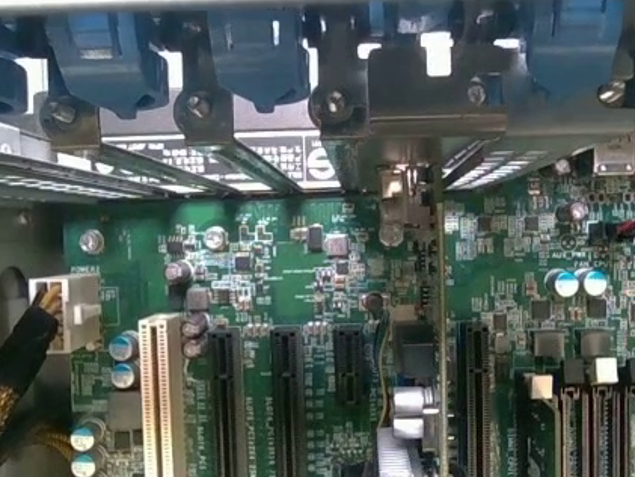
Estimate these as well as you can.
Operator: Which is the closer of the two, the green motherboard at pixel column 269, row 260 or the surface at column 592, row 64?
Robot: The surface at column 592, row 64.
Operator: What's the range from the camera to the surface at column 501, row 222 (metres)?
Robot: 0.195 metres.
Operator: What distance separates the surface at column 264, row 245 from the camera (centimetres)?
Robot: 20.1 centimetres.
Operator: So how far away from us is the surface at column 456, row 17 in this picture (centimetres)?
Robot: 8.3 centimetres.
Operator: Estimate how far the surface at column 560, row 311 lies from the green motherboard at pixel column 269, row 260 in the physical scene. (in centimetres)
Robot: 9.9 centimetres.
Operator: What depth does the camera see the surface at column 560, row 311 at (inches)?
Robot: 7.6 inches.
